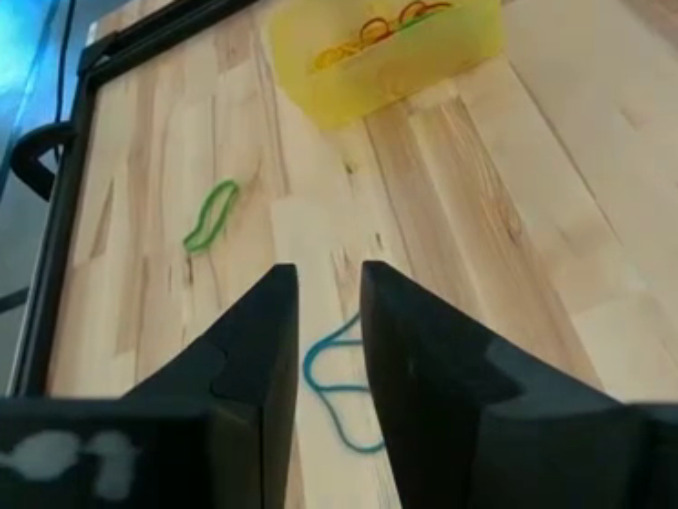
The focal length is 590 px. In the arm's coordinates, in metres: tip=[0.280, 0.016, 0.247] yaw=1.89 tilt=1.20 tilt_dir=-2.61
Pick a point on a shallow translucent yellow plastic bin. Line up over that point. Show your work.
Shallow translucent yellow plastic bin: pixel (394, 50)
Where the gripper would land: below the image
Error right in the image: about -0.003 m
Error up in the image: about 0.338 m
Image right, in the arm's axes = (cos(yaw), sin(yaw)) = (cos(1.89), sin(1.89)) = (-0.314, 0.949)
Image up, in the arm's axes = (-sin(yaw), cos(yaw)) = (-0.949, -0.314)
Move = error right * image right + error up * image up = -0.003 * (-0.314, 0.949) + 0.338 * (-0.949, -0.314) = (-0.320, -0.109) m
Goal = tip + move = (0.280, 0.016) + (-0.320, -0.109) = (-0.040, -0.093) m
Length of the move = sqrt((-0.320)^2 + (-0.109)^2) = 0.338 m
Lined up before the move (within 0.02 m)? 0.338 >= 0.02, so no
